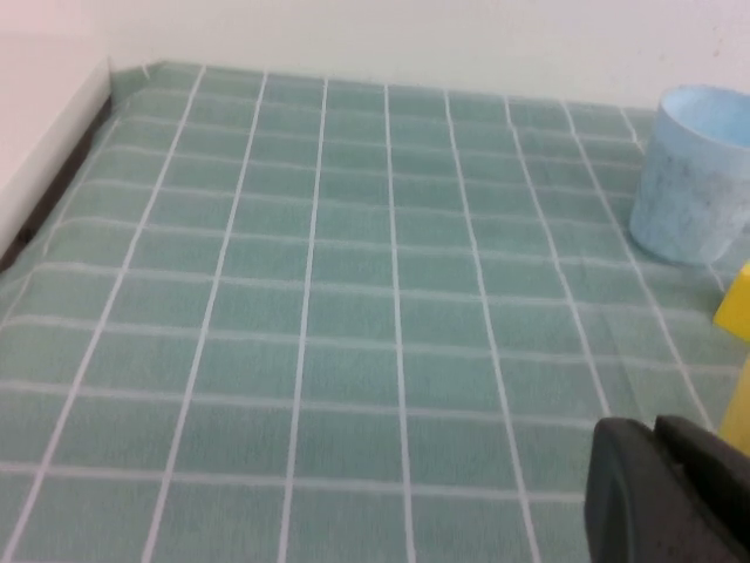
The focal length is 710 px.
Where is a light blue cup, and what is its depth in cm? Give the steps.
Location: (701, 175)
Edges: (681, 262), (716, 88)
Apparent size = sqrt((716 - 681)**2 + (262 - 88)**2) = 177 px
Actual size ~ 10.1 cm
Distance = focal length * actual size / apparent size = 710 * 10.1 / 177 = 40.5 cm
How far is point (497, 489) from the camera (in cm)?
29.1
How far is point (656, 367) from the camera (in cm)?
35.7
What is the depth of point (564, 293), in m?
0.39
